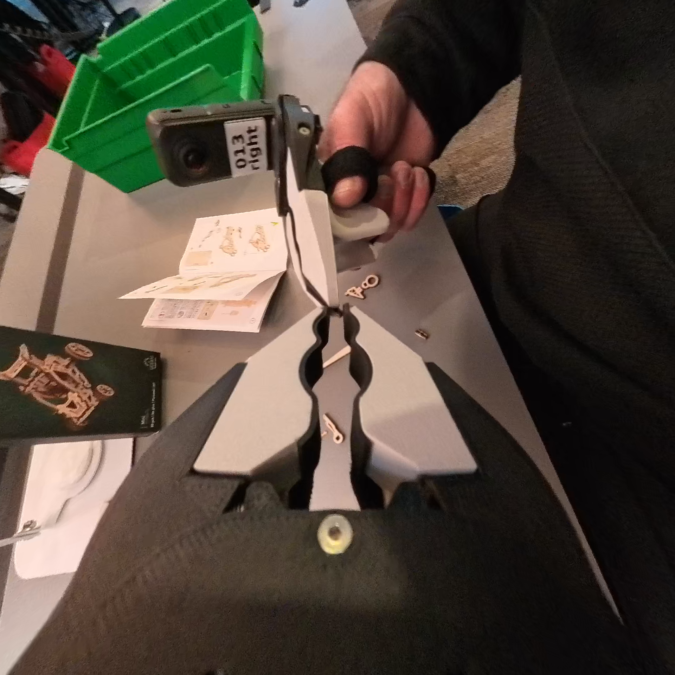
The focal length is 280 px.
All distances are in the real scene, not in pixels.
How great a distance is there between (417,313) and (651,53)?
0.597ft

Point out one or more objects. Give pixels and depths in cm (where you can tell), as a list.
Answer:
- desk (454, 309): 25.2 cm
- booklet (226, 270)
- thin stick (336, 356): 27.0 cm

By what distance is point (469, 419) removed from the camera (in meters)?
0.075

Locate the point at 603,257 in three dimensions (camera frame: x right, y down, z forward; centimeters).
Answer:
(14.2, -4.3, 15.2)

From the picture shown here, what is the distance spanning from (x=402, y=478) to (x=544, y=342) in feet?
0.622

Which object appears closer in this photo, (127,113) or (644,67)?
(644,67)

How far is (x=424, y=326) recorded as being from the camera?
25.6cm

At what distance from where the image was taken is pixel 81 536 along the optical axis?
0.994ft

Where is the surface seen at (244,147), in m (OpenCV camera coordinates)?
(-0.069, -0.142, 0.211)

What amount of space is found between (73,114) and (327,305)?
586 mm

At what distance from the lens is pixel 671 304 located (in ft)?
0.408

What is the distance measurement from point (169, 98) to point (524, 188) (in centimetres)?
41.1

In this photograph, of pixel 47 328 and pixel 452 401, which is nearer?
pixel 452 401

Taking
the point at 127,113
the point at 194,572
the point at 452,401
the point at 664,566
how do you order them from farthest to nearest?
the point at 127,113, the point at 664,566, the point at 452,401, the point at 194,572

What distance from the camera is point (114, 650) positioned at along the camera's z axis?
0.038 meters

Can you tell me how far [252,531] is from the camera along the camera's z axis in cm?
4.9

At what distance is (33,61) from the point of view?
2.246m

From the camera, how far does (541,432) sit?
210 mm
